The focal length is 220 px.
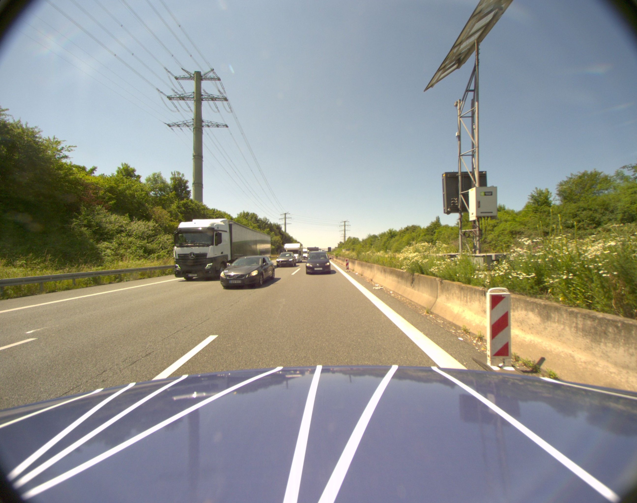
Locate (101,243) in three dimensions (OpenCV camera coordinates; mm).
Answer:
(-18339, -879, 18806)

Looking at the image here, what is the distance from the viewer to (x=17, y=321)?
614 cm

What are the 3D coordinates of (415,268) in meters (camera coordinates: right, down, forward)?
(2.81, 0.41, 6.54)

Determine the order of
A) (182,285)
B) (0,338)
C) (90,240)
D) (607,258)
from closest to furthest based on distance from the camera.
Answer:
(607,258)
(0,338)
(182,285)
(90,240)

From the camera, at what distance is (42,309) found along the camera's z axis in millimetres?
7434

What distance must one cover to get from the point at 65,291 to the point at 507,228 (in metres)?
44.8

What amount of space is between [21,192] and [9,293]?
994 cm

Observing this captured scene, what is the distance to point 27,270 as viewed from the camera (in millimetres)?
12108

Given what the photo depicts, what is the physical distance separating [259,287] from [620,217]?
32.8 m

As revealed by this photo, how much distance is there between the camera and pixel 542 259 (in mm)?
3557

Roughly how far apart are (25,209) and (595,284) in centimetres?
2572

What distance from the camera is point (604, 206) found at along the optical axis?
22.7m

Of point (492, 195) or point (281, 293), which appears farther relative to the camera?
point (281, 293)

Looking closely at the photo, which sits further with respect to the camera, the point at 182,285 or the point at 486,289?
the point at 182,285

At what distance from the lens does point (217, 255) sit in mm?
13756

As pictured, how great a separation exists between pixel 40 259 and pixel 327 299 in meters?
18.3

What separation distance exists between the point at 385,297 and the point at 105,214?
2751 centimetres

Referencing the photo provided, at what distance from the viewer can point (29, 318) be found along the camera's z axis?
640cm

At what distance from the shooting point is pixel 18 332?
17.0ft

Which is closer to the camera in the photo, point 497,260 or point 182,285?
point 497,260

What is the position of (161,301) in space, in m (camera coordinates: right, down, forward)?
(-5.92, 1.76, 8.34)

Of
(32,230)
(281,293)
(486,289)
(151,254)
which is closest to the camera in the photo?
(486,289)

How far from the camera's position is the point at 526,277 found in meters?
3.71
